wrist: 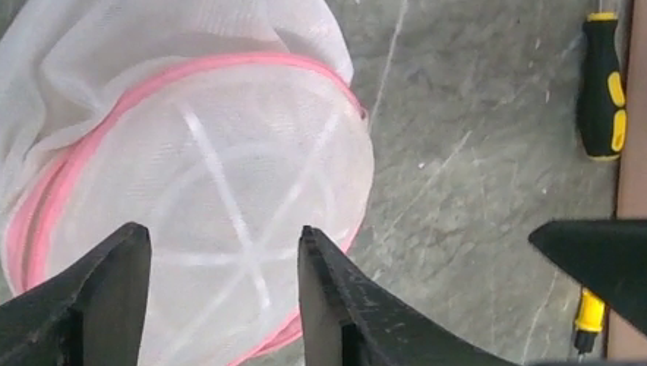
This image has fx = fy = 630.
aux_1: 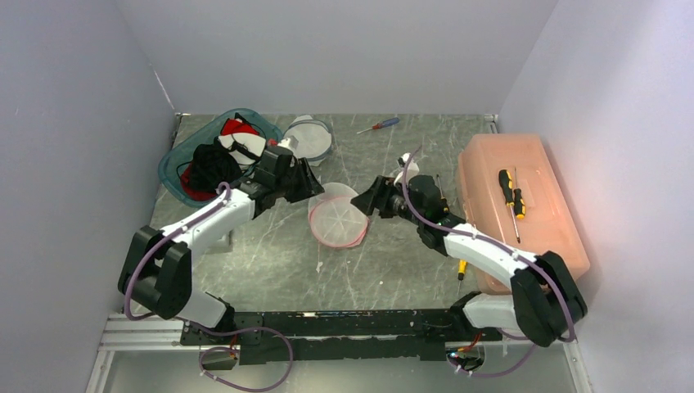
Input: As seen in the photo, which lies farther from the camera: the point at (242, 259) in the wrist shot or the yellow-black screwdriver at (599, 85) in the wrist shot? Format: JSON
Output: {"result": "yellow-black screwdriver at (599, 85) in the wrist shot"}
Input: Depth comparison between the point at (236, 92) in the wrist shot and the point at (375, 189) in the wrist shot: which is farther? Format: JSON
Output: {"result": "point at (375, 189) in the wrist shot"}
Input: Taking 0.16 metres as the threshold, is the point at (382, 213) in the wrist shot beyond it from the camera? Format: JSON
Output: {"result": true}
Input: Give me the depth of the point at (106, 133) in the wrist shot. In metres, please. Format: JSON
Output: {"result_m": 0.210}
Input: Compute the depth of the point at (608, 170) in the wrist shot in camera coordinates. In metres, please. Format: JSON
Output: {"result_m": 0.523}
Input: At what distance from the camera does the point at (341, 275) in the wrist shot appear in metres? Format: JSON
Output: {"result_m": 0.109}
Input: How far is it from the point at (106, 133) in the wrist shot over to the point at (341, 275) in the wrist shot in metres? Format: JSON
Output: {"result_m": 0.132}
